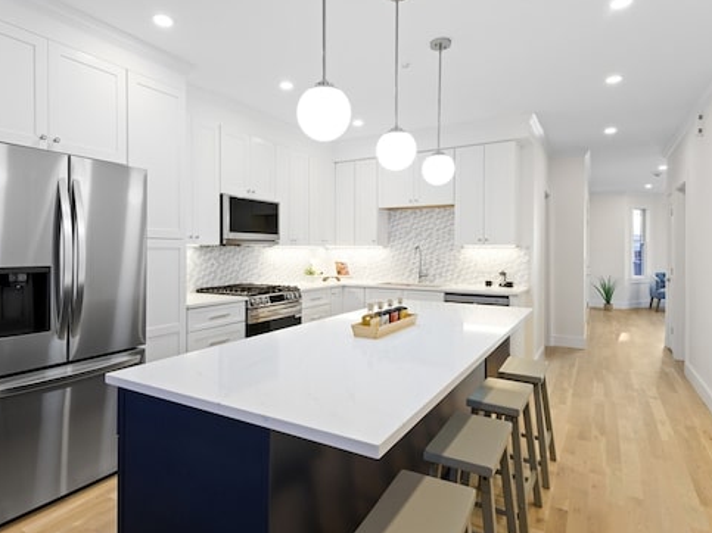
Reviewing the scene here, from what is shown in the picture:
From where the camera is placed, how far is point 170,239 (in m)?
3.10

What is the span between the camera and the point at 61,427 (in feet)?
7.61

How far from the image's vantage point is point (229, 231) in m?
3.99

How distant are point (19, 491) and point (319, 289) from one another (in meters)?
3.07

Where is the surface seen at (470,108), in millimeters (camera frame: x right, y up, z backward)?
(1084, 1509, -4342)

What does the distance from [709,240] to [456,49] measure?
268cm

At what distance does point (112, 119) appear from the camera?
8.83 feet

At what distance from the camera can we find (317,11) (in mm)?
2548

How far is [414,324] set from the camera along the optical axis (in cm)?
249

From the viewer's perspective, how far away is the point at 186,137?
3.63 m

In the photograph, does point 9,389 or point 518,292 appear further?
point 518,292

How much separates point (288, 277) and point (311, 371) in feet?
12.7

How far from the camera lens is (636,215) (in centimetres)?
1085

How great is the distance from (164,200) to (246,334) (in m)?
1.33

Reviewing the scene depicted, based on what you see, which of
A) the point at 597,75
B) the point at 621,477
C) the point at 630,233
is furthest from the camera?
the point at 630,233

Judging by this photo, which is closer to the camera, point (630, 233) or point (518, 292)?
point (518, 292)

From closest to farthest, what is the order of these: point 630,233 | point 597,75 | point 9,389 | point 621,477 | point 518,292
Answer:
1. point 9,389
2. point 621,477
3. point 597,75
4. point 518,292
5. point 630,233

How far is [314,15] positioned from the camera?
102 inches

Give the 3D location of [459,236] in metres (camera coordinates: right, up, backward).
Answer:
(1.11, 0.33, -4.98)

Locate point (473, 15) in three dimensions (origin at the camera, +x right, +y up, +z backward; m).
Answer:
(0.67, 1.44, -2.61)

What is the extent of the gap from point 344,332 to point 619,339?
6316 mm

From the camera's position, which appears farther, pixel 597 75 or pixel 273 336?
pixel 597 75

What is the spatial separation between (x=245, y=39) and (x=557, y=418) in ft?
11.9
